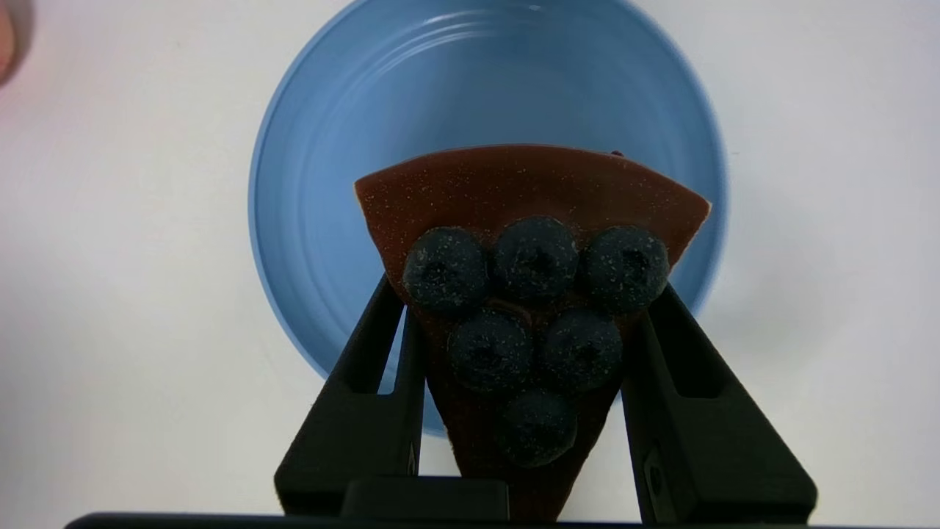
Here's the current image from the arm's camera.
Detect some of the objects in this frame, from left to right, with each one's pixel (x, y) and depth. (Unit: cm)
- blue plate: [384, 83], 22.6 cm
- orange object: [482, 191], 9.7 cm

